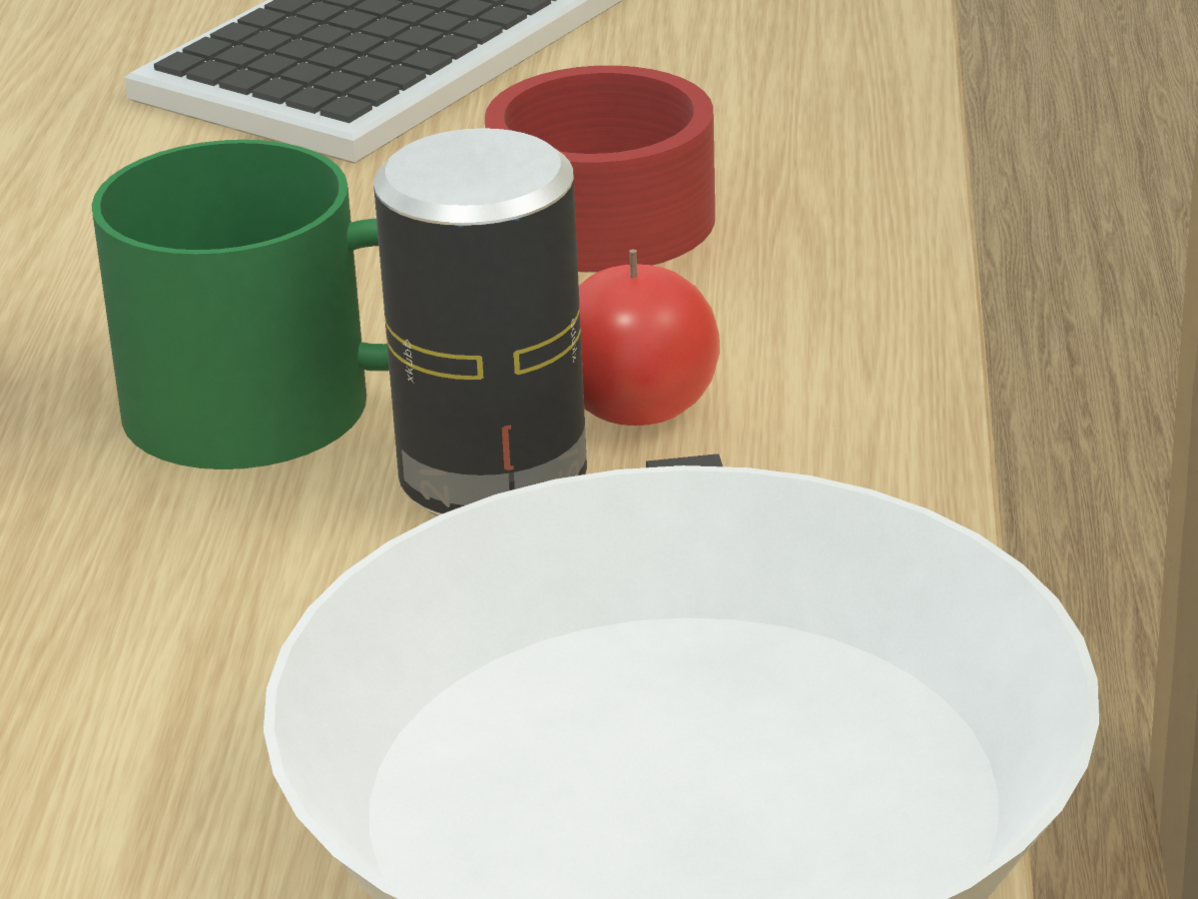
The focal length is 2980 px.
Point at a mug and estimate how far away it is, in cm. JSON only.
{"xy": [237, 315], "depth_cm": 102.6}
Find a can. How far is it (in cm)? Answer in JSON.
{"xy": [481, 315], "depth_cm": 97.3}
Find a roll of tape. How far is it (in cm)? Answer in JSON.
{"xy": [631, 185], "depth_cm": 115.7}
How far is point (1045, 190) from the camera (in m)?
3.27
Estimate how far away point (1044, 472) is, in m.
2.77
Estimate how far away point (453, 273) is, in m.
0.97
